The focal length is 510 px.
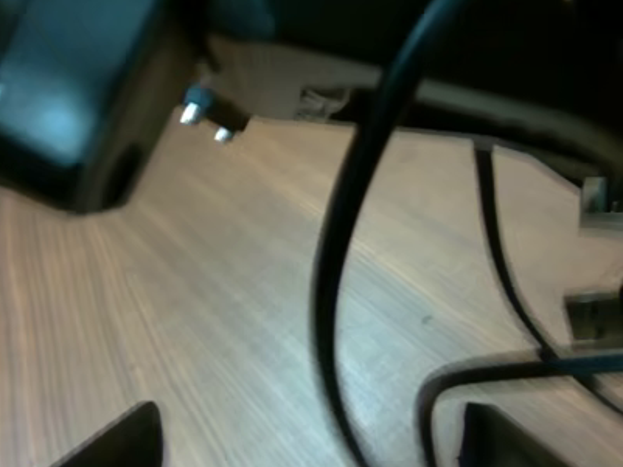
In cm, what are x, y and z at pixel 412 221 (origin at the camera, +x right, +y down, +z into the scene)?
(6.6, -0.8, 32.5)

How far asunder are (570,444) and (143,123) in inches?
8.57

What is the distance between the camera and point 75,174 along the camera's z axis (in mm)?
44

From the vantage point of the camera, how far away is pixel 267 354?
27.3 centimetres

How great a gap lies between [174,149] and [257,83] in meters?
0.440

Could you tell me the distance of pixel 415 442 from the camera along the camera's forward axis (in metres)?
0.218

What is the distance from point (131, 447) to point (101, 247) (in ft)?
1.117

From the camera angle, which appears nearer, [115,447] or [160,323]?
[115,447]

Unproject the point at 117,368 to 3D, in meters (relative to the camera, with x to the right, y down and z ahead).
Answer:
(-0.112, 0.079, 0.292)

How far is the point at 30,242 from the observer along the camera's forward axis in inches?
16.44

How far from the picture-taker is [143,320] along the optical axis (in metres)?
0.317

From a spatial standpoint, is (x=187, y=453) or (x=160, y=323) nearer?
(x=187, y=453)

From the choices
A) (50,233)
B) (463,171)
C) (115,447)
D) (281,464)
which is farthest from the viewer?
(50,233)

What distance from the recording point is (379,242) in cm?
31.7

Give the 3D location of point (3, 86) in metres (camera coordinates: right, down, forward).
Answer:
(-0.024, -0.012, 0.040)

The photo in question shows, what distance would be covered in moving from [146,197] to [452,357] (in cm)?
29.0

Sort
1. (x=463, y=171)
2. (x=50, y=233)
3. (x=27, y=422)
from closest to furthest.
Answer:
(x=27, y=422) → (x=463, y=171) → (x=50, y=233)

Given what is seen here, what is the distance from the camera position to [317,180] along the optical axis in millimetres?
385

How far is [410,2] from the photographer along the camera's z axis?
0.047 meters

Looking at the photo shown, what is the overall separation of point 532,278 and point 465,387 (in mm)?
76

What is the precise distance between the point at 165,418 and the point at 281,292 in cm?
9.5

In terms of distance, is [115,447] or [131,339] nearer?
[115,447]

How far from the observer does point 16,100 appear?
0.041m
